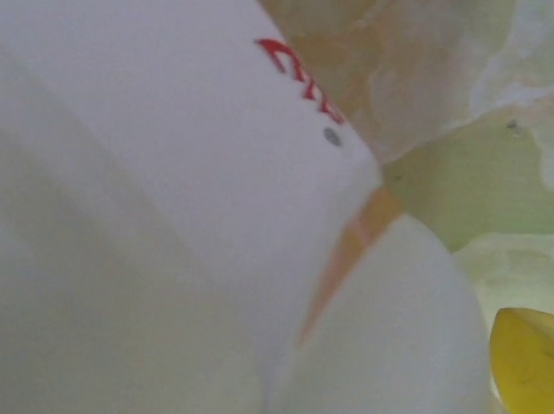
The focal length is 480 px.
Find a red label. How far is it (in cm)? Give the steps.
Pixel: (275, 49)
Opposite edges: (269, 39), (332, 120)
Span in the image = √((332 − 269)² + (120 − 39)²) = 103 px
Real span ≈ 2.0 cm
Distance from the camera = focal length × real span ÷ span in the image = 480 × 2.0 ÷ 103 = 9.3 cm
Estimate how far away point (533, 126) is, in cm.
9.5
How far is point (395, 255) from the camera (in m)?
0.10
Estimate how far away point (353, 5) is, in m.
0.09
